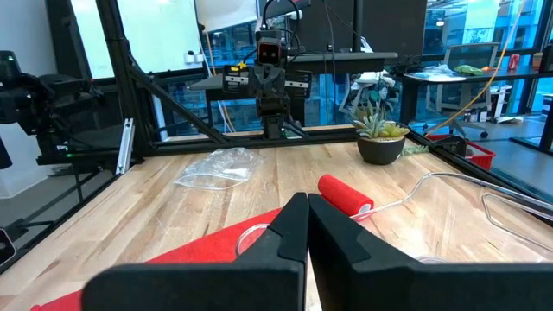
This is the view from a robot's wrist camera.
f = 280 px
The red cloth at [212, 249] is on the left or the right of the end effector? left
Please estimate how far the red cloth at [212, 249] lies ahead of the gripper tips along its pointing axis. No need to be exact. 0.21 m
